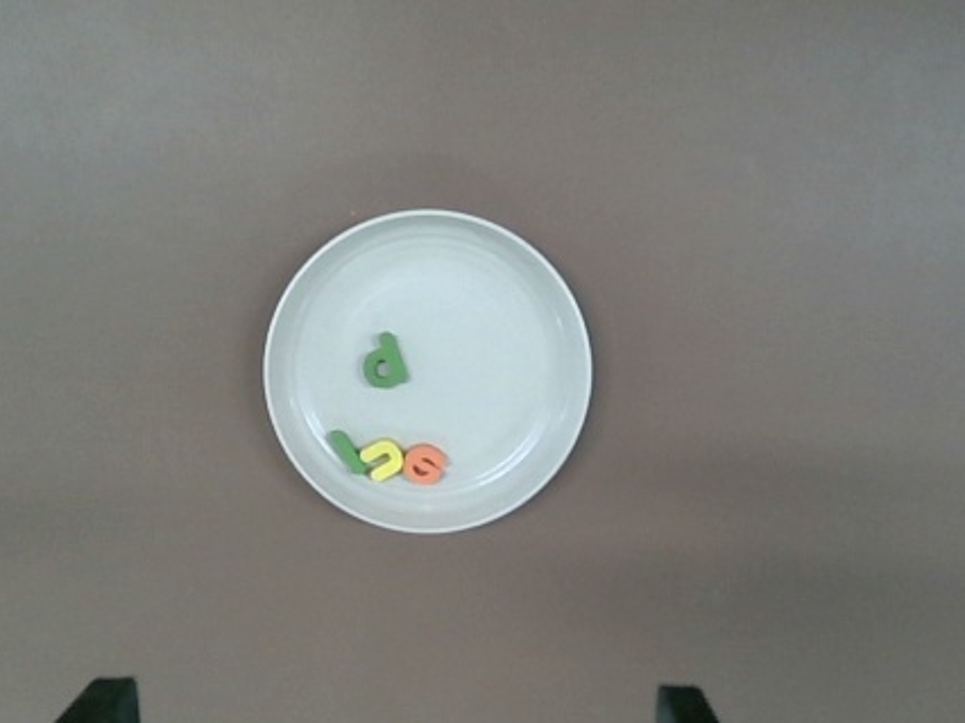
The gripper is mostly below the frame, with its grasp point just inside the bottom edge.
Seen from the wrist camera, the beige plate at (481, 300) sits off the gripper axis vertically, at 7 cm up.
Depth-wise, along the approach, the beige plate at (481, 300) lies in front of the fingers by 39 cm.
